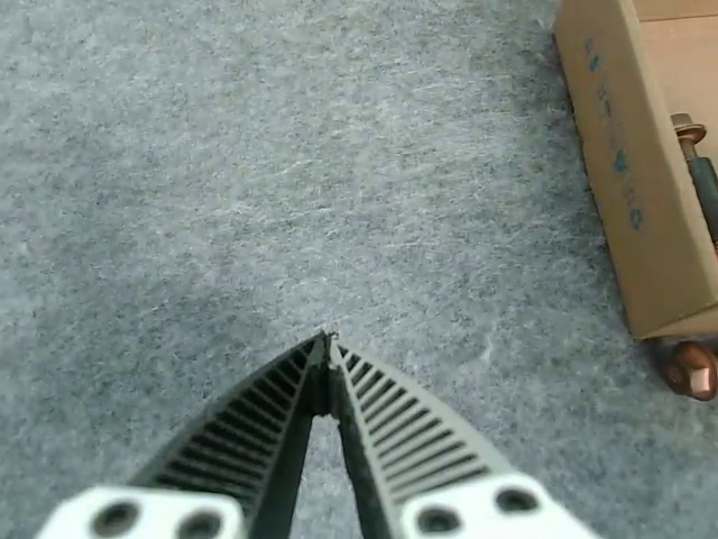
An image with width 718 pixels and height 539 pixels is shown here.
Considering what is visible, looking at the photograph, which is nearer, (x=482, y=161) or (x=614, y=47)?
(x=614, y=47)

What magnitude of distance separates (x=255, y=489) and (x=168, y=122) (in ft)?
0.64

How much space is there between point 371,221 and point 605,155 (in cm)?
9.4

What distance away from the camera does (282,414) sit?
0.10 meters

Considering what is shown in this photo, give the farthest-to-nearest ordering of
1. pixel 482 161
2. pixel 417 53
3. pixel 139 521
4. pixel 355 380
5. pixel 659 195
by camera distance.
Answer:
pixel 417 53 → pixel 482 161 → pixel 659 195 → pixel 355 380 → pixel 139 521

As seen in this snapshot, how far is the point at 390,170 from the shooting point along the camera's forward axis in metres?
0.22

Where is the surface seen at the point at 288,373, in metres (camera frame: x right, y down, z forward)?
(-0.016, 0.024, 0.117)

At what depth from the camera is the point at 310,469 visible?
0.583ft

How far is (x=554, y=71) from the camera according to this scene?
0.764 ft

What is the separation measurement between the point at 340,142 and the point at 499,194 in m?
0.07

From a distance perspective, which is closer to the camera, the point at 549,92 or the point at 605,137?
the point at 605,137

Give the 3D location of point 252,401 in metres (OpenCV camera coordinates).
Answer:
(-0.022, 0.027, 0.105)

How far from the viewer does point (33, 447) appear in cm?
18.5

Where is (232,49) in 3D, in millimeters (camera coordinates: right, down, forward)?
(-61, -106, 247)

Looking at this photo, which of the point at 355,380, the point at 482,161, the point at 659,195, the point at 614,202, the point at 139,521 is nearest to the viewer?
the point at 139,521

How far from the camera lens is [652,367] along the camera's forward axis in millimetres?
184

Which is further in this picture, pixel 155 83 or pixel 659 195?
pixel 155 83

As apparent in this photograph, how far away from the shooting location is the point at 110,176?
0.736 ft

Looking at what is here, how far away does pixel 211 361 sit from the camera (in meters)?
0.19

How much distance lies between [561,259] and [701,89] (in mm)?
107

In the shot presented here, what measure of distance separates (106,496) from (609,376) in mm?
168

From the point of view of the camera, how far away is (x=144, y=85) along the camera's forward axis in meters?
0.24

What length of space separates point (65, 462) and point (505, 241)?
18.4 cm
